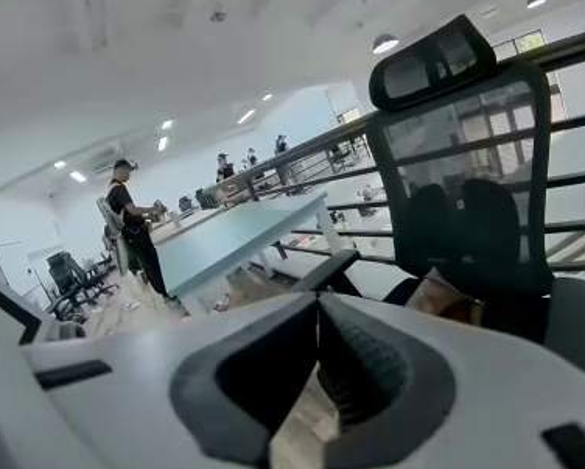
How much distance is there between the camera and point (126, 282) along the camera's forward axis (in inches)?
169.92

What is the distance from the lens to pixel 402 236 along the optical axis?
2.314ft

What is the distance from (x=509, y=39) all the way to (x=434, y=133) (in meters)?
6.274

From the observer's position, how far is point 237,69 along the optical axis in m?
3.171

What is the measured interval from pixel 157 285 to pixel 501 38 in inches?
307.57

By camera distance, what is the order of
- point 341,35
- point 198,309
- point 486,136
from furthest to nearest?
point 341,35
point 198,309
point 486,136

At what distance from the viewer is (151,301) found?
9.783ft

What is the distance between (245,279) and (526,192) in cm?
240.0

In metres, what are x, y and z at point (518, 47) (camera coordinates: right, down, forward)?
(5.002, -3.825, 2.676)

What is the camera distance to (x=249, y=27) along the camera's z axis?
2.979m

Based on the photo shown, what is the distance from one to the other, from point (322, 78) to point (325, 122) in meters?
1.104

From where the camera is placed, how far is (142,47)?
7.684ft

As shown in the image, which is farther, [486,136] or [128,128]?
[128,128]

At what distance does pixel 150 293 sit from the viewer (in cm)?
324.5

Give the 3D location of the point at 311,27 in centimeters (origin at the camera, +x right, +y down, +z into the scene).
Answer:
(30.5, -406.9, 350.2)

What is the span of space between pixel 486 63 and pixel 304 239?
201.5 cm

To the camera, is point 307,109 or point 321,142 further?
point 307,109

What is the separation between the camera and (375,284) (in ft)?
4.490

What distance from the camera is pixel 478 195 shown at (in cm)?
45.8

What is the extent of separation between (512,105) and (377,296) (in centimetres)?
114.0

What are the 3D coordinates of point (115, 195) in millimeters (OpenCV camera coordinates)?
(-1762, -305, 2061)

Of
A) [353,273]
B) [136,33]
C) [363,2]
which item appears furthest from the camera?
[363,2]

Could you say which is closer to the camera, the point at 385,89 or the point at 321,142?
the point at 385,89
